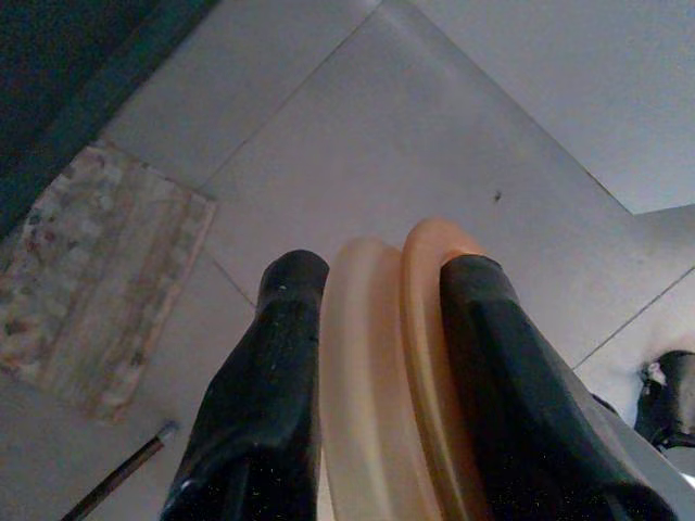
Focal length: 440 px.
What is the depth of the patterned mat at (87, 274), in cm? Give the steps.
Physical span ~ 41.7 cm
Edge pixels: (38, 386), (139, 160)
Apparent span = sqrt((139 - 38)**2 + (386 - 160)**2) = 248 px
Depth = focal length * physical span / apparent span = 440 * 41.7 / 248 = 74.0 cm
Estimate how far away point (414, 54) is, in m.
0.649
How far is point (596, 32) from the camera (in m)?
0.385
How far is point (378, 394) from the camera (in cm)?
6.4
